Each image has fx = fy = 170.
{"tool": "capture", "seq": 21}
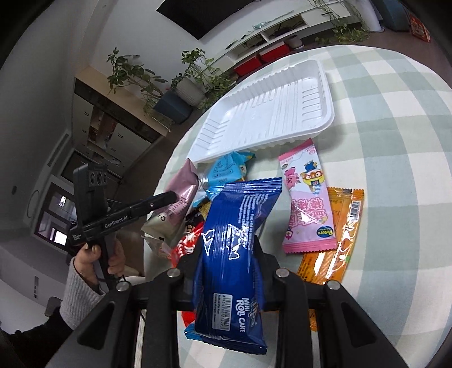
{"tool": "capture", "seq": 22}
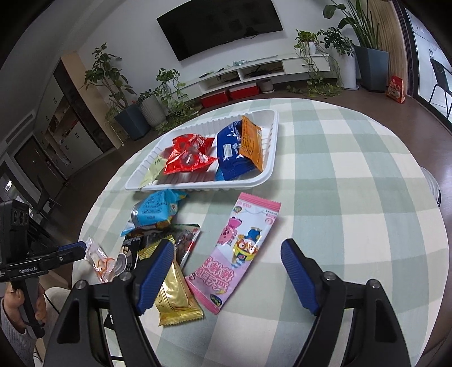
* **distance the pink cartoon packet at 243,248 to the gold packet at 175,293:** 8 centimeters.
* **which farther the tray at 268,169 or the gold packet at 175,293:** The tray.
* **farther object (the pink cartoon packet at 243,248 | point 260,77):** Point 260,77.
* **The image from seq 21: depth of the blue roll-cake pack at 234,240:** 10 centimeters.
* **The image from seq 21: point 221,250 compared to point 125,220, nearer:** Point 221,250.
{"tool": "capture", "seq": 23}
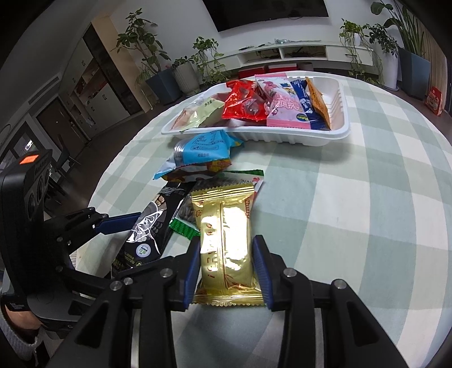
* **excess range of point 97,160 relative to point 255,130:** 203 centimeters.
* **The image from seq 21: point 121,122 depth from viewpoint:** 279 centimeters.
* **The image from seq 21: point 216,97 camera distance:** 190 centimeters.
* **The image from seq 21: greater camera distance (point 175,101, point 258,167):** Point 175,101.
